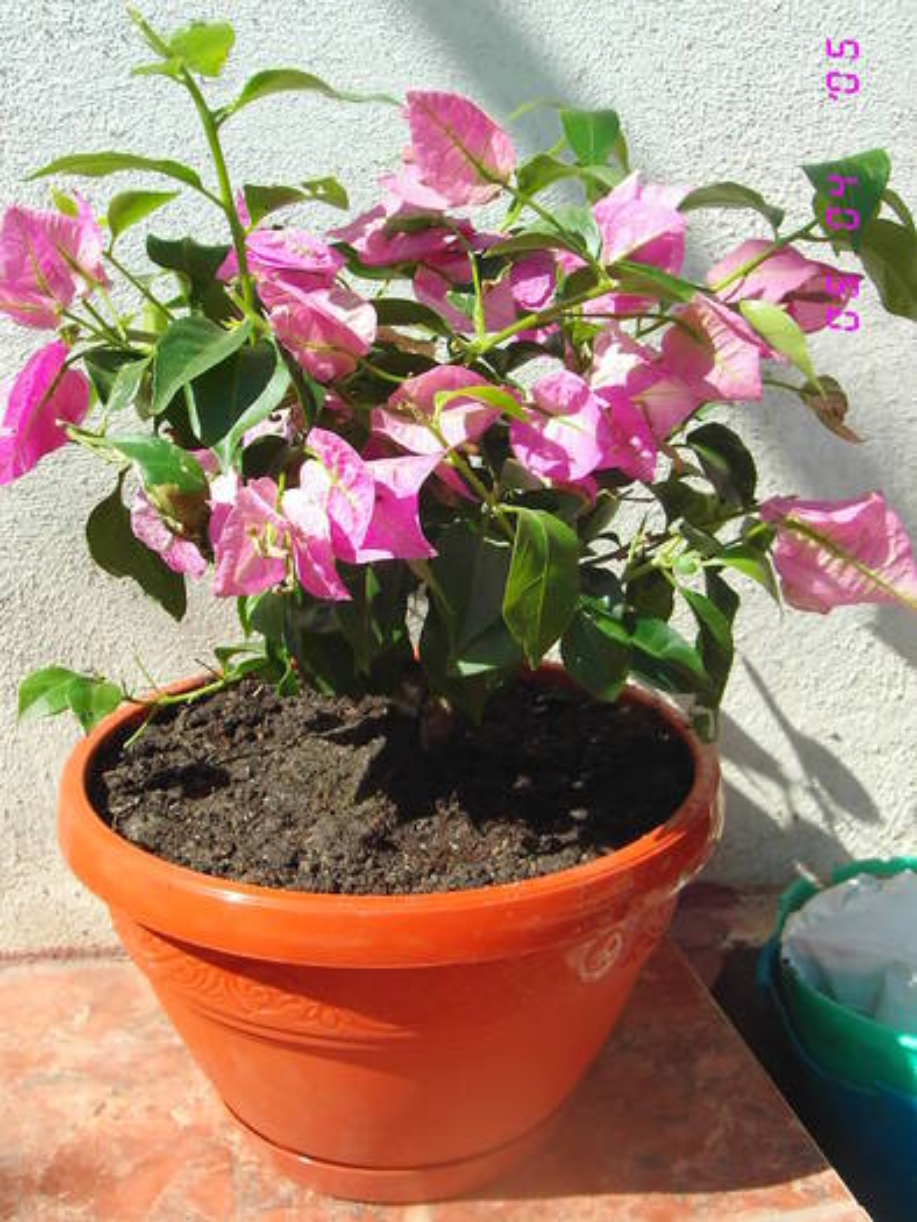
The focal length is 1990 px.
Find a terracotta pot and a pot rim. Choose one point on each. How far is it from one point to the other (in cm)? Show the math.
Terracotta pot: at (394, 992), depth ≈ 86.7 cm
Pot rim: at (375, 911), depth ≈ 84.5 cm
Gap across the image ≈ 3.9 cm
Depth gap = 86.7 − 84.5 = 2.2 cm
Distance = √(gap across the image² + depth gap²) = √(3.9² + 2.2²) = 4.5 cm
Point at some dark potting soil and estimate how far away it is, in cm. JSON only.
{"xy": [389, 790], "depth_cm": 94.9}
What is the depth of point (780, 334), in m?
0.774
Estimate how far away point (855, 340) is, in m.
1.149
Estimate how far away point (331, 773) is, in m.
0.966
